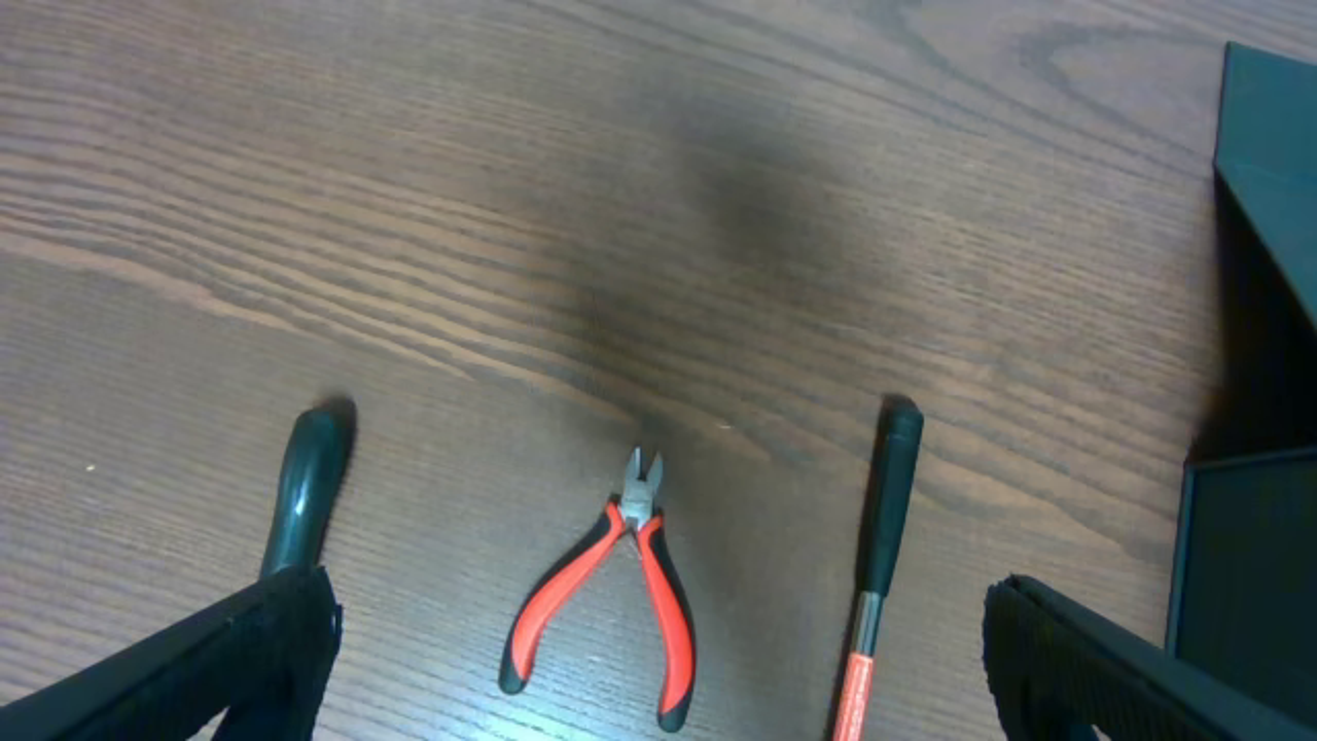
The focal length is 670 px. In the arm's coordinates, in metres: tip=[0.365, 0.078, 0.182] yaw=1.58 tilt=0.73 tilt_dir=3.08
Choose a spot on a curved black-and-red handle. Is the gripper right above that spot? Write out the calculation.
Curved black-and-red handle: pixel (568, 573)
Where the gripper would land: (632, 575)
Offset right in the image ≈ -0.025 m
Offset up in the image ≈ 0.001 m
Image right, in the arm's axes = (cos(yaw), sin(yaw)) = (cos(1.58), sin(1.58)) = (-0.009, 1.000)
Image up, in the arm's axes = (-sin(yaw), cos(yaw)) = (-1.000, -0.009)
Move = offset right × image right + offset up × image up = -0.025 × (-0.009, 1.000) + 0.001 × (-1.000, -0.009) = (-0.001, -0.025) m
Goal = tip + move = (0.365, 0.078) + (-0.001, -0.025) = (0.364, 0.053) m
Length of the move = √((-0.001)² + (-0.025)²) = 0.025 m
Lined up (within 0.02 m)? 0.025 ≥ 0.02, so no
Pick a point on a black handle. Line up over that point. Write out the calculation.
Black handle: pixel (322, 435)
Where the gripper would land: (632, 575)
Offset right in the image ≈ -0.127 m
Offset up in the image ≈ 0.053 m
Image right, in the arm's axes = (cos(yaw), sin(yaw)) = (cos(1.58), sin(1.58)) = (-0.009, 1.000)
Image up, in the arm's axes = (-sin(yaw), cos(yaw)) = (-1.000, -0.009)
Move = offset right × image right + offset up × image up = -0.127 × (-0.009, 1.000) + 0.053 × (-1.000, -0.009) = (-0.052, -0.127) m
Goal = tip + move = (0.365, 0.078) + (-0.052, -0.127) = (0.313, -0.049) m
Length of the move = √((-0.052)² + (-0.127)²) = 0.137 m
Lined up before moving (within 0.02 m)? 0.137 ≥ 0.02, so no
